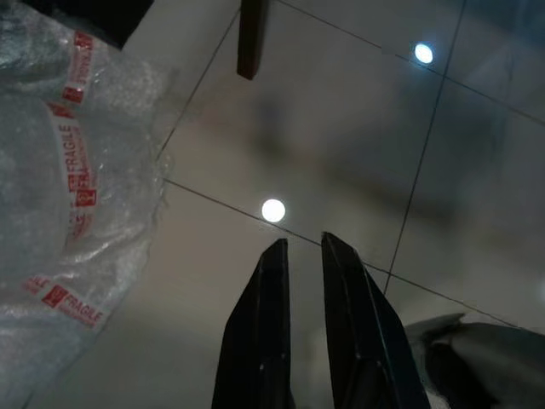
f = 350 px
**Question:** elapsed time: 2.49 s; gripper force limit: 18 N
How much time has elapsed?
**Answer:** The elapsed time is 2.49 s.

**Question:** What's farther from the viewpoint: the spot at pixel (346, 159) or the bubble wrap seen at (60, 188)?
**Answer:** spot at pixel (346, 159)

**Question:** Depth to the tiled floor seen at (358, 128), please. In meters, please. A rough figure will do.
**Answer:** 0.86

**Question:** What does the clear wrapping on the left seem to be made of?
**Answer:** Thin, see-through plastic

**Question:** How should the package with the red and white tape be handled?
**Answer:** Gently, without squeezing or dropping it

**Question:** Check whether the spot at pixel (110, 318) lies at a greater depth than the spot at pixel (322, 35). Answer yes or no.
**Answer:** No

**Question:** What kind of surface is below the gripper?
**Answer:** It is a shiny floor of large, pale tiles with dark joints.

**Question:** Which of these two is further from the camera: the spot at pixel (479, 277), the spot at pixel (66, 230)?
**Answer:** spot at pixel (479, 277)

